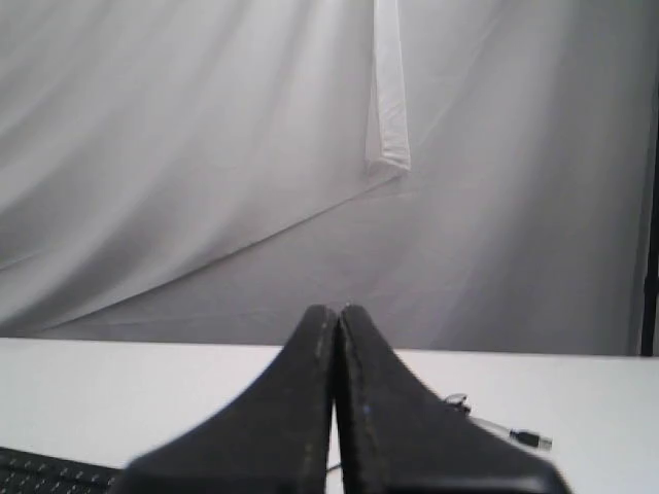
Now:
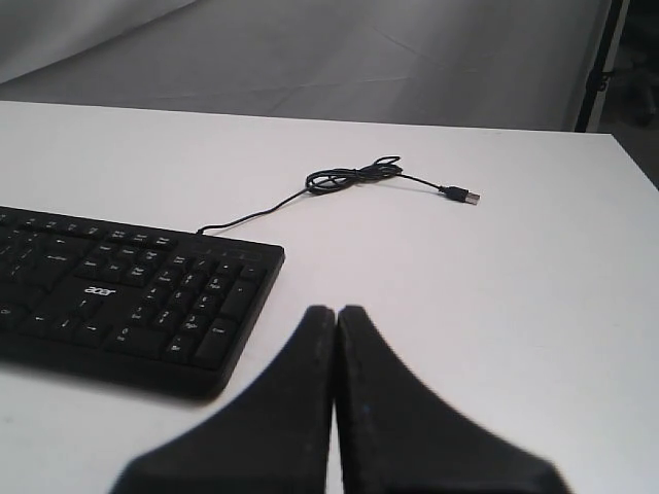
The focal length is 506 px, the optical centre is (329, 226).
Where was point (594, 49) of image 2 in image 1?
[644, 256]
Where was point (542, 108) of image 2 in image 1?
[603, 311]
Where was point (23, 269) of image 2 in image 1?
out of view
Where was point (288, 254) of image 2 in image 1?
out of view
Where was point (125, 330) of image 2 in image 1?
out of view
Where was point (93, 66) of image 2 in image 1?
[183, 290]
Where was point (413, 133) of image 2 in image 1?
[476, 364]
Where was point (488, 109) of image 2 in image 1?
[548, 313]
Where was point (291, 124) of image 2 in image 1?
hidden
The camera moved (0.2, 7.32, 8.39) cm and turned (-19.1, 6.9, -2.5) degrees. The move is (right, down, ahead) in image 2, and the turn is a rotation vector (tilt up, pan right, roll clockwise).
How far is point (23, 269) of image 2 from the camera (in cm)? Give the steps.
In image 1: out of view, so can't triangulate
Estimated depth ≈ 36.9 cm
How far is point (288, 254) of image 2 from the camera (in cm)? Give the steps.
In image 1: out of view, so can't triangulate
Estimated depth ≈ 43.4 cm
